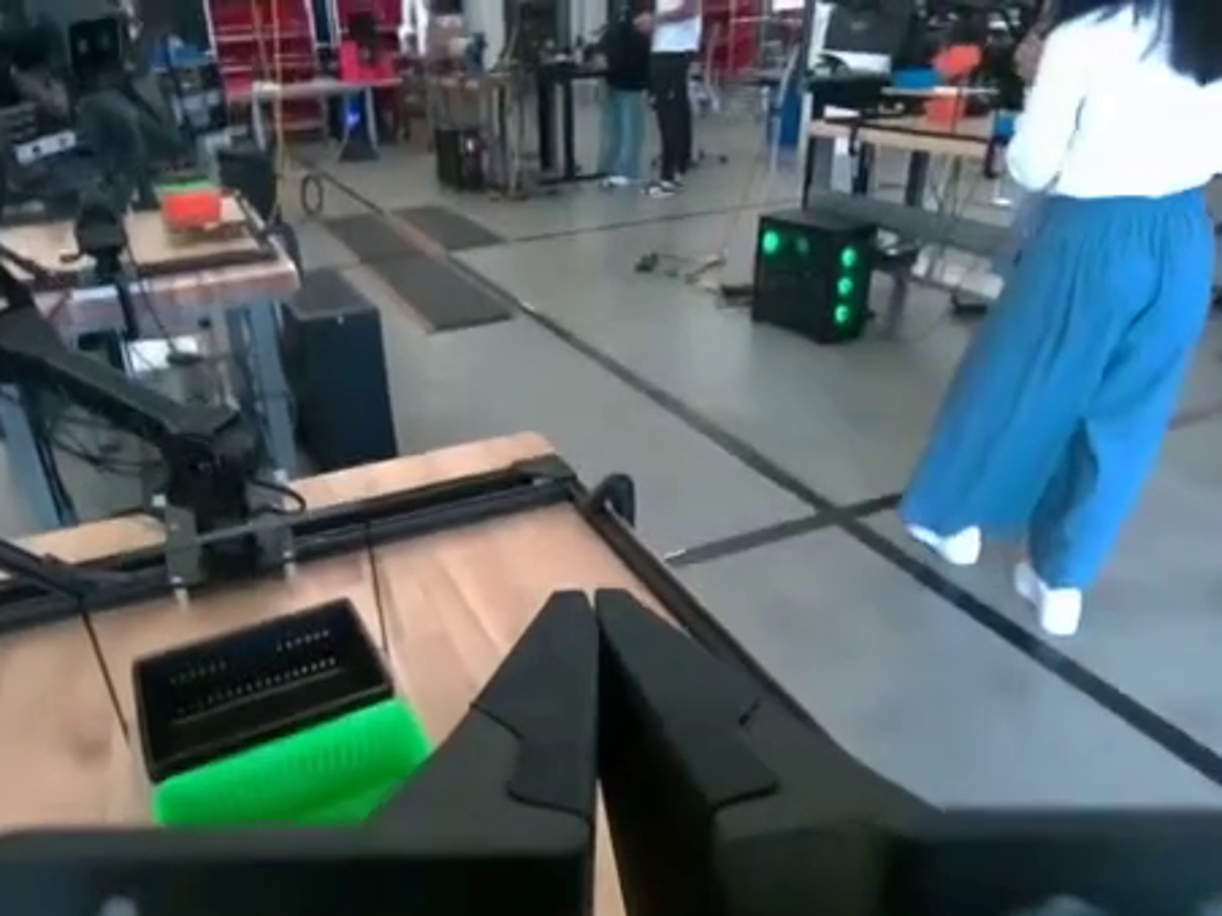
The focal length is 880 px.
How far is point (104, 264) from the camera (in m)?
1.911
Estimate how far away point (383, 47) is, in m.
6.272
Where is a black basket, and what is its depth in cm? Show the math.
Location: (250, 687)
Edge pixels: (139, 724), (370, 640)
Apparent size = √((370 − 139)² + (724 − 640)²) = 246 px
Physical size ≈ 16.4 cm
Depth = focal length × physical size ÷ apparent size = 880 × 16.4 ÷ 246 = 58.7 cm
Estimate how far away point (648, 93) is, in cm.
592.6
